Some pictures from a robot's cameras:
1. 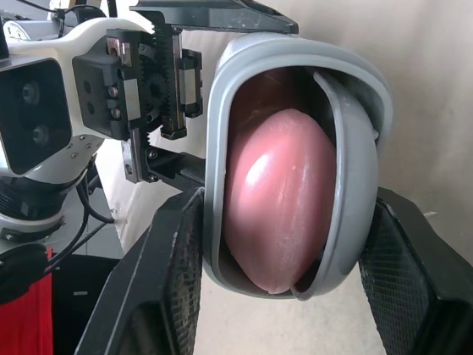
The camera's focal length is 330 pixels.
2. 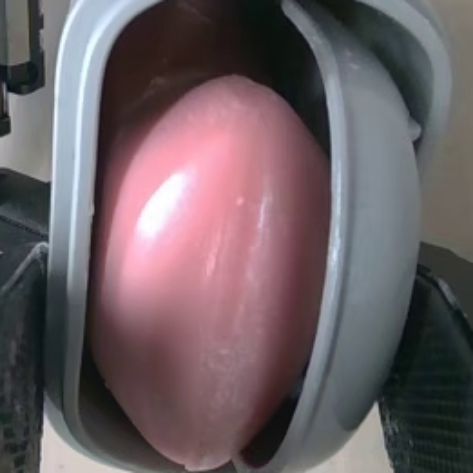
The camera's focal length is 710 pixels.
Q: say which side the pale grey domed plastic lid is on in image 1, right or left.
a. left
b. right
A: b. right
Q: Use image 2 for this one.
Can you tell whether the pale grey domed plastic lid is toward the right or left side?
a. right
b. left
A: a. right
